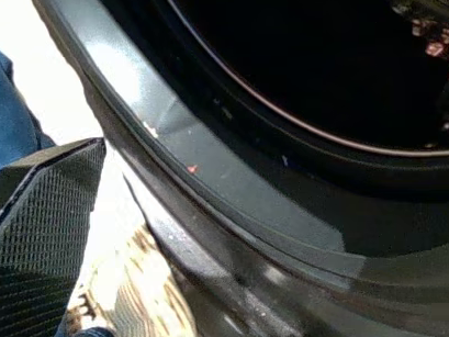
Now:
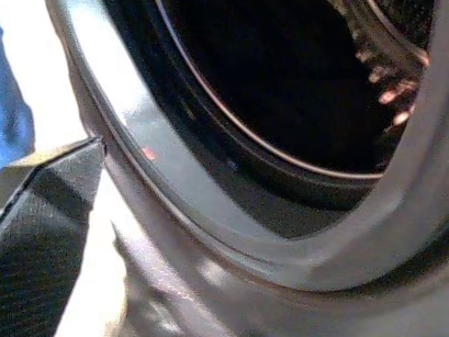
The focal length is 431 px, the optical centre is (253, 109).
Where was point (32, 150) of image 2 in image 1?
hidden
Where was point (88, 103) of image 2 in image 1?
[114, 124]
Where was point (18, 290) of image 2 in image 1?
on the gripper
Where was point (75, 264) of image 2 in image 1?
on the gripper
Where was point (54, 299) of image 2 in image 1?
on the gripper
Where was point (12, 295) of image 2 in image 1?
on the gripper
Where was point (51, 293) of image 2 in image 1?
on the gripper
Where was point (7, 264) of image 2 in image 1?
on the gripper
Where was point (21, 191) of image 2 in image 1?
on the gripper
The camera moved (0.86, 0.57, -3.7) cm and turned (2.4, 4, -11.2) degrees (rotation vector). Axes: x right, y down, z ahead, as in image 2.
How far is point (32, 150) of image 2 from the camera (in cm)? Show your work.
Match in image 1: hidden, so can't triangulate
Depth ≈ 24.4 cm
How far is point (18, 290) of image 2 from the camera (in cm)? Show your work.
Match in image 1: it moves with the camera, so can't triangulate
Depth ≈ 6.8 cm
